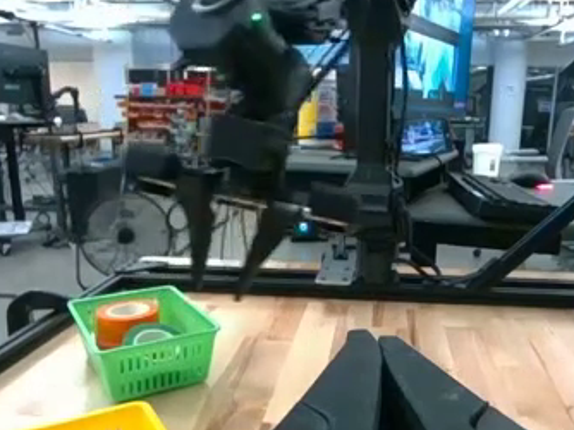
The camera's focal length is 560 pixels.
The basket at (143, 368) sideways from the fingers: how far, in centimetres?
left: 16.6 cm

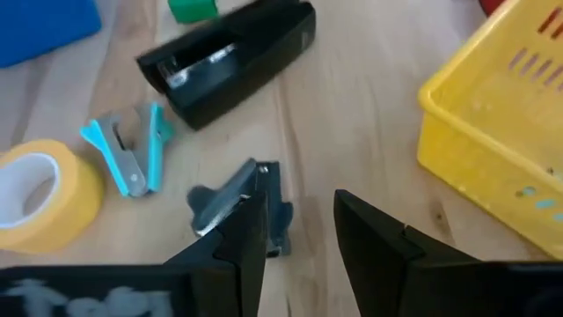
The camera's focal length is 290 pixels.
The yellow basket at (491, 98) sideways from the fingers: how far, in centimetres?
right: 12.1 cm

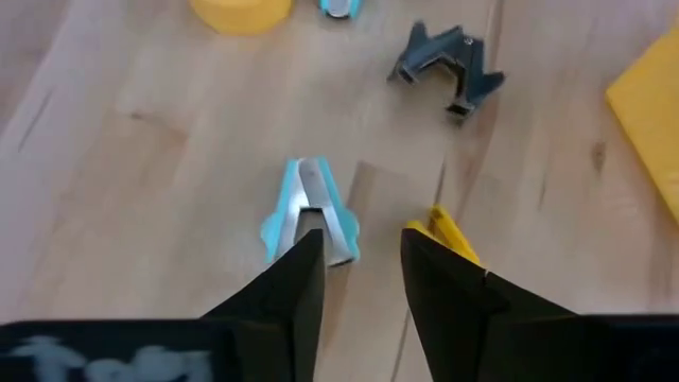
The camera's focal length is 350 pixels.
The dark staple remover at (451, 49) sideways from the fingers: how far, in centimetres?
right: 4.8 cm

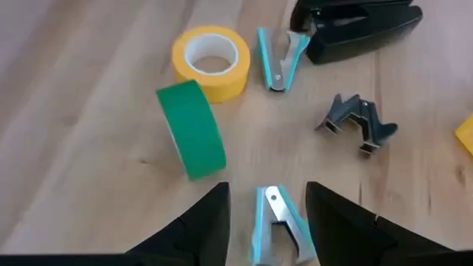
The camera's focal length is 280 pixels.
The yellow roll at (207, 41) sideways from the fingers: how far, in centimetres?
left: 4.4 cm

